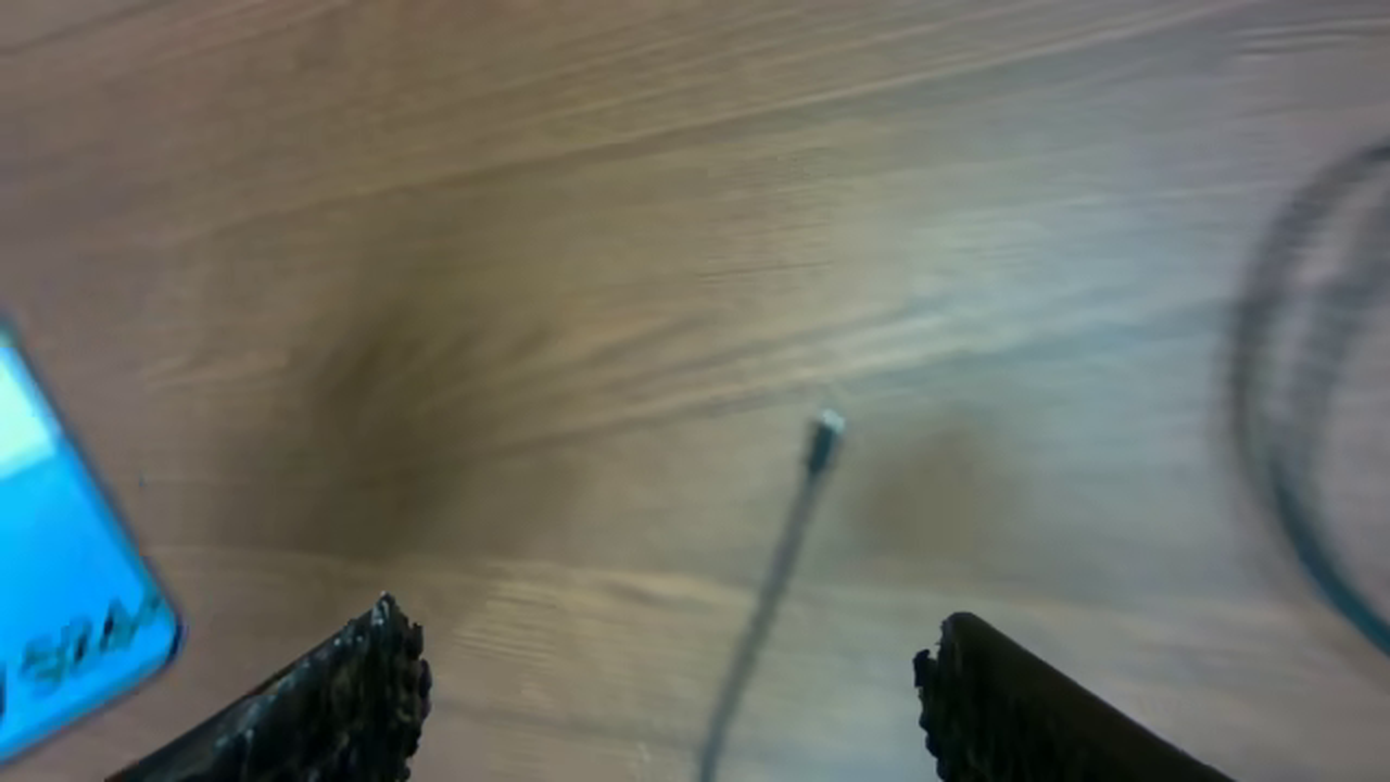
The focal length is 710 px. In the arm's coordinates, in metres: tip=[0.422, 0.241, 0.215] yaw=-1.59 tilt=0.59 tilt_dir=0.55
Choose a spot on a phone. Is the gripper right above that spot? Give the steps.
Phone: at (90, 620)
Going straight down, the gripper lands at: (863, 499)
Gap right in the picture ≈ -0.132 m
Gap up in the picture ≈ -0.011 m
Picture right, in the arm's axes = (cos(yaw), sin(yaw)) = (cos(-1.59), sin(-1.59)) = (-0.019, -1.000)
Picture up, in the arm's axes = (-sin(yaw), cos(yaw)) = (1.000, -0.019)
Move = gap right × picture right + gap up × picture up = -0.132 × (-0.019, -1.000) + (-0.011) × (1.000, -0.019) = (-0.008, 0.132) m
New position = tip + move = (0.422, 0.241) + (-0.008, 0.132) = (0.414, 0.373) m
Length of the move = √((-0.008)² + 0.132²) = 0.132 m
Lined up (within 0.02 m)? 0.132 ≥ 0.02, so no
